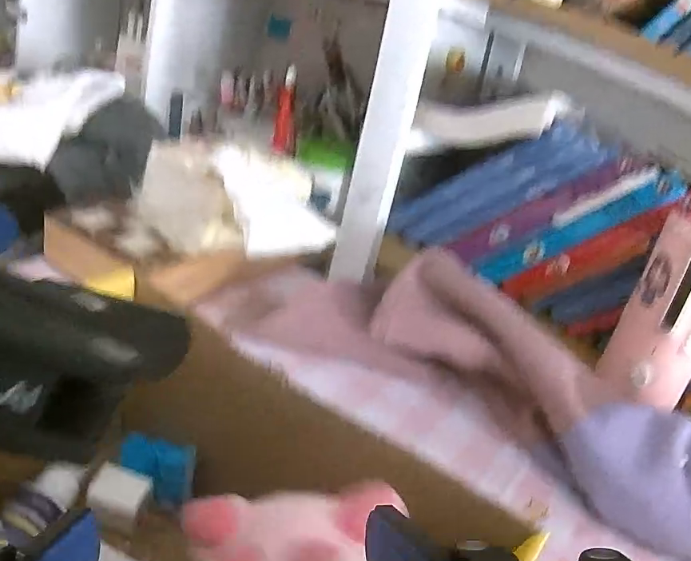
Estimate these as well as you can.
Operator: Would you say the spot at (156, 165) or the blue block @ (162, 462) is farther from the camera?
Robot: The spot at (156, 165).
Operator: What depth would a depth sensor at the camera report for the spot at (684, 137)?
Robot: 591 millimetres.
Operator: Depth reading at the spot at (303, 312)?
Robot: 471 millimetres.
